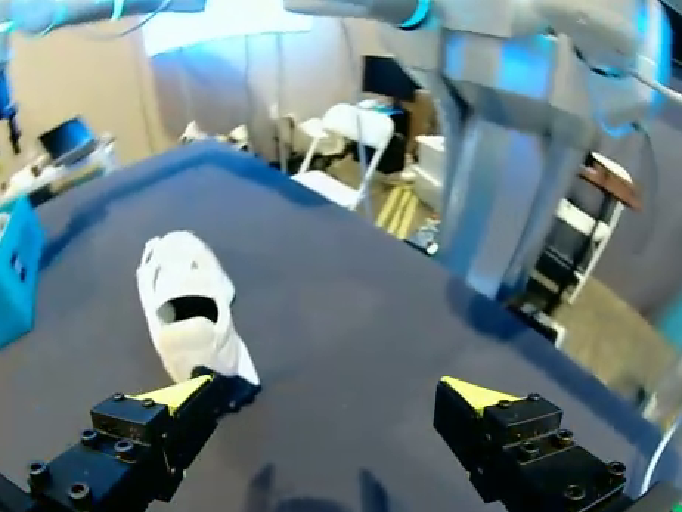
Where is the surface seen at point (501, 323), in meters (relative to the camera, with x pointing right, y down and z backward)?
(0.227, 0.094, -0.394)

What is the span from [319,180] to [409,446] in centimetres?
138.6

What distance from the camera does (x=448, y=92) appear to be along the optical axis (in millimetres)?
604

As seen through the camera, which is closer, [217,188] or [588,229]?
[217,188]

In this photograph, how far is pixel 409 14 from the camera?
454mm

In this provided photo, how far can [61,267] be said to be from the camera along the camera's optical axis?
442 mm

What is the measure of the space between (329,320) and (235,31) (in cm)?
182.7

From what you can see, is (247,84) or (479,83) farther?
(247,84)

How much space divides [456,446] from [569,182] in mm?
699

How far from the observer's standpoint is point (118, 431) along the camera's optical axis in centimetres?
5.7

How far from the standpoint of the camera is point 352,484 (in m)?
0.23

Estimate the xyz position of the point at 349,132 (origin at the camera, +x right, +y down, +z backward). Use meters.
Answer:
(0.042, -0.590, -1.406)

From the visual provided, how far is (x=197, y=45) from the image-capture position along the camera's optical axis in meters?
1.62

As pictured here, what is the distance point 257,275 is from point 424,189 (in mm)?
1971

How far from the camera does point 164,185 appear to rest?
721mm

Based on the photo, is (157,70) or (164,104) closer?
(157,70)

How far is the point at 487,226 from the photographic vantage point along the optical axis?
0.69 m

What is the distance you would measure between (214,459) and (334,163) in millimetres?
2685

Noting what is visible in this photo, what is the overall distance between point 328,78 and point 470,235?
220.9 centimetres

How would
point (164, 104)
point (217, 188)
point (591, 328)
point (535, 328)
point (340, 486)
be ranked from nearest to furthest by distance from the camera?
point (340, 486), point (217, 188), point (535, 328), point (591, 328), point (164, 104)

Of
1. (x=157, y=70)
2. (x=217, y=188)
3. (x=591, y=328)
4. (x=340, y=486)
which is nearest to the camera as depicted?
(x=340, y=486)

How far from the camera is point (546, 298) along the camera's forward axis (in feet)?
4.59

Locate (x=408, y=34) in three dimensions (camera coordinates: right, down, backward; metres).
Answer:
(0.148, -0.472, -0.533)
